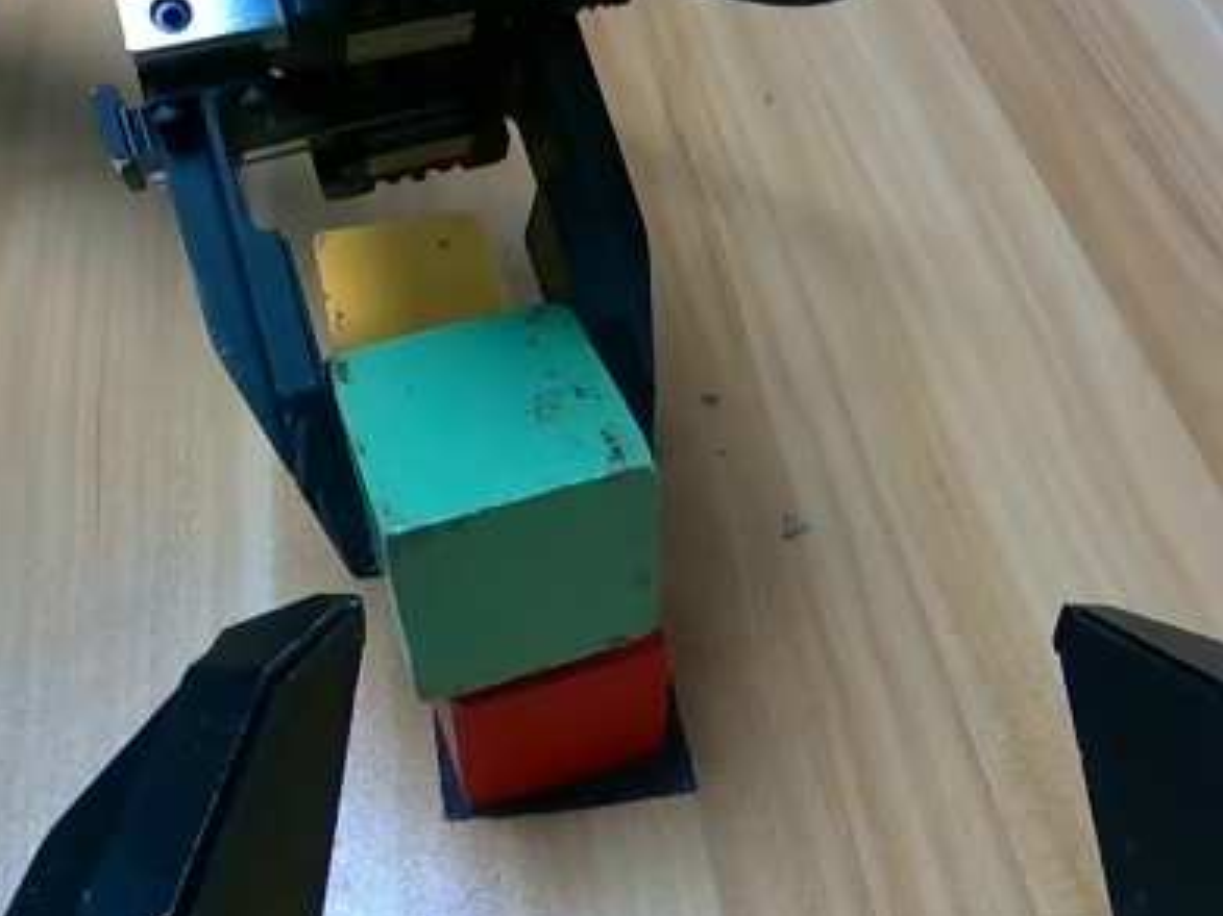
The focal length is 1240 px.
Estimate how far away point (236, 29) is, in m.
0.20
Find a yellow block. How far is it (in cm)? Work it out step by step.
Position in the image: (398, 273)
Opposite edges: (326, 293), (495, 259)
Span in pixels = √((495 - 326)² + (293 - 259)²) = 172 px
Real span ≈ 3.8 cm
Depth = focal length × real span / span in pixels = 1240 × 3.8 / 172 = 27.4 cm
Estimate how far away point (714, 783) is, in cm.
23.4
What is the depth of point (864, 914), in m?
0.22
